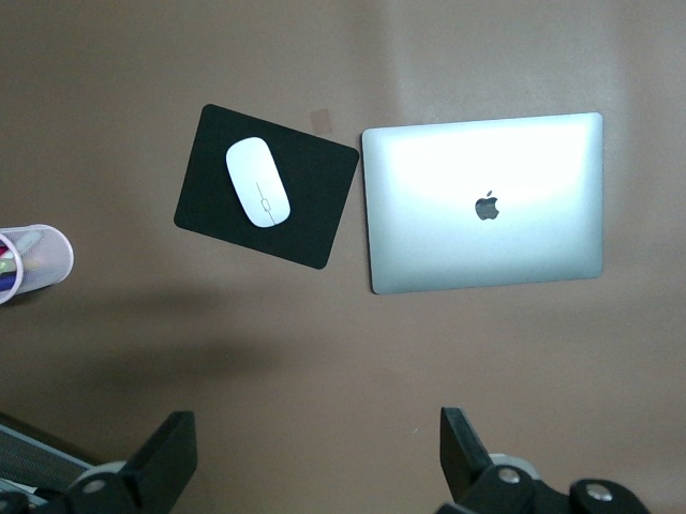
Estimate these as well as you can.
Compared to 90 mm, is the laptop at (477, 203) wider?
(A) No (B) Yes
(B) Yes
